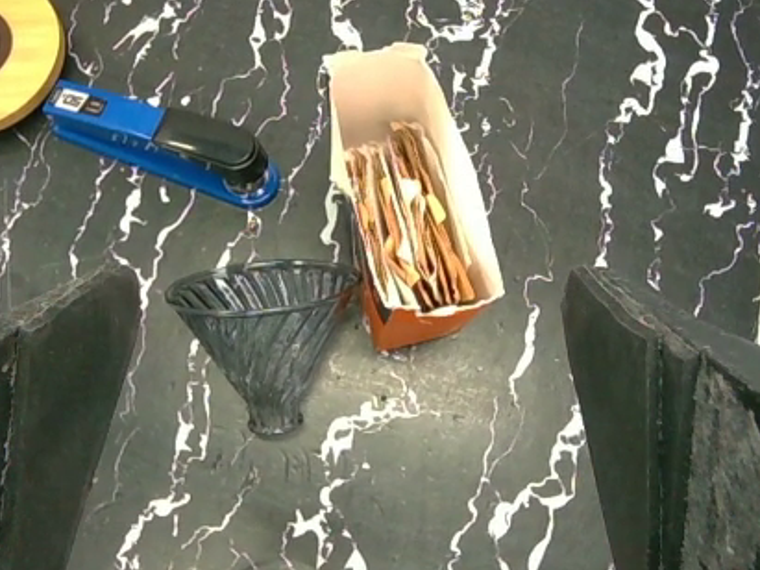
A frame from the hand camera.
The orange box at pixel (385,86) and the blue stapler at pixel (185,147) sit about 130 mm from each other.
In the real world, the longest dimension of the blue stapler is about 151 mm.
